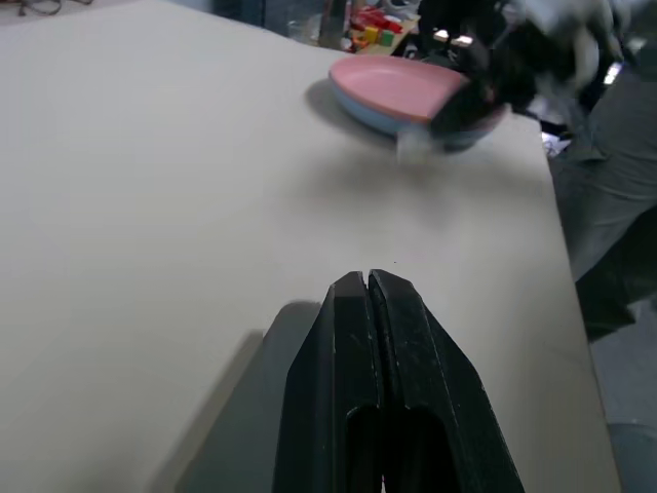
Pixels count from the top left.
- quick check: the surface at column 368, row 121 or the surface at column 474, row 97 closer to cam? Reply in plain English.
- The surface at column 474, row 97 is the nearer one.
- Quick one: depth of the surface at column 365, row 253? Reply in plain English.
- Its depth is about 25 cm.
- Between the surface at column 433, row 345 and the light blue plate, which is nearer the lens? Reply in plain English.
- Looks like the surface at column 433, row 345.
